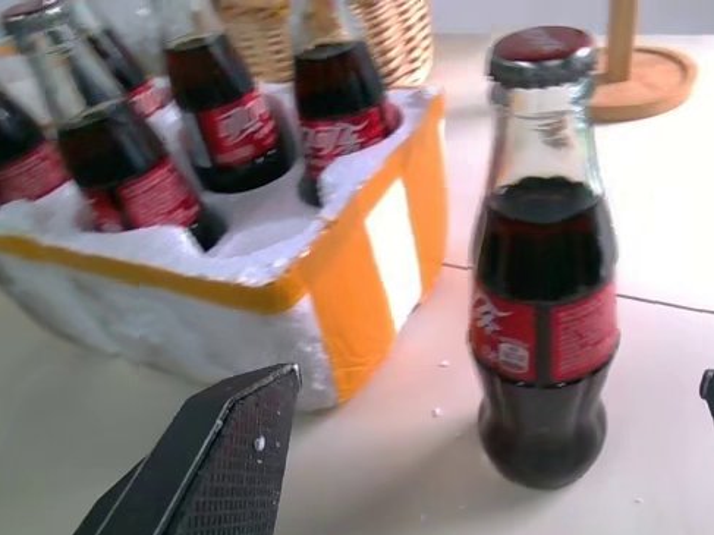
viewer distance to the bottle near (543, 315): 183 mm.
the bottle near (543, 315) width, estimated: 44 mm.
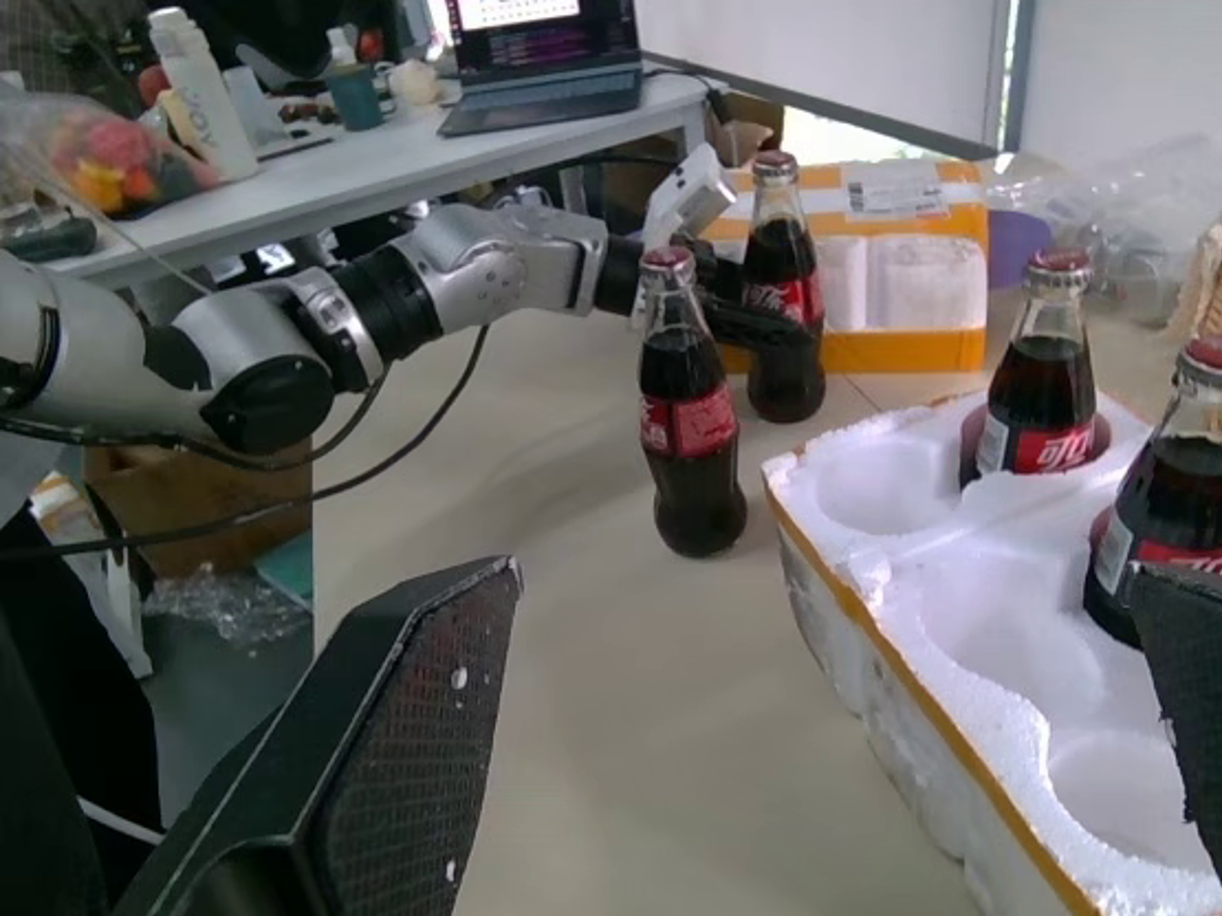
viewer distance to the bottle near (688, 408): 442 mm.
